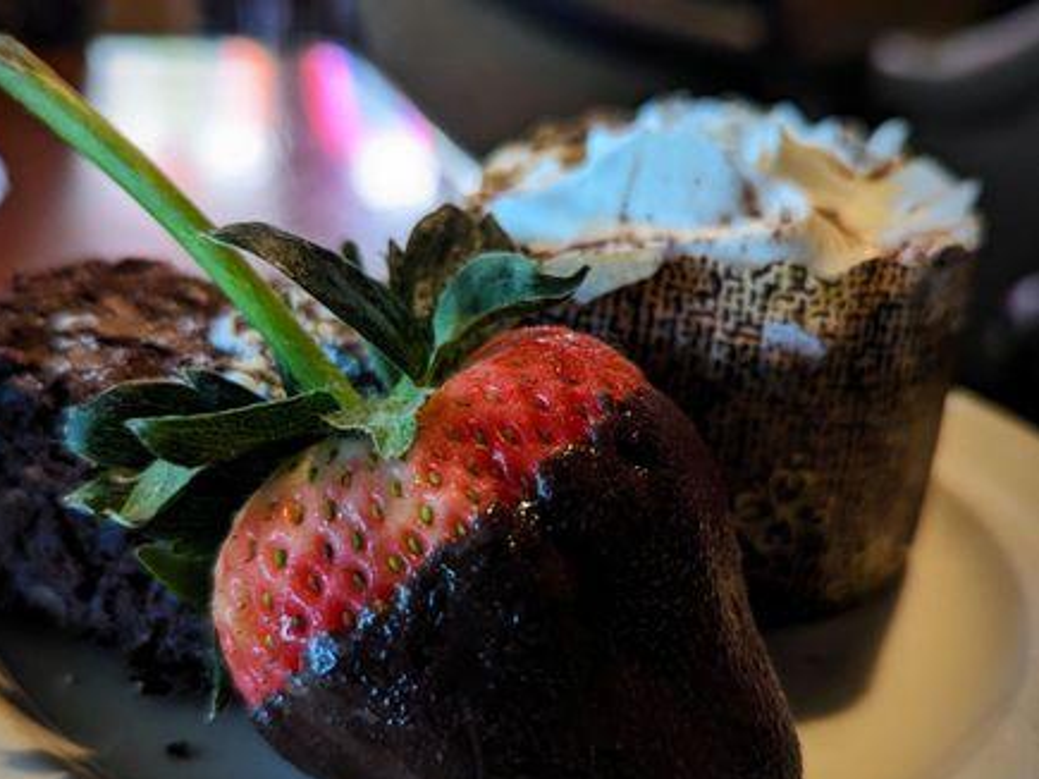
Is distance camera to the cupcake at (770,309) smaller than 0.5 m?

yes

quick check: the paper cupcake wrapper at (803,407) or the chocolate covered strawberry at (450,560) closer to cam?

chocolate covered strawberry

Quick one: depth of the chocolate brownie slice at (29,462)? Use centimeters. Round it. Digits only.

21

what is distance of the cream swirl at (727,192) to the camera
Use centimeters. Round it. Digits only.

23

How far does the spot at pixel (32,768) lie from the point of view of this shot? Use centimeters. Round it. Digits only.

20

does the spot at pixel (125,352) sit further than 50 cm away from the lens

no

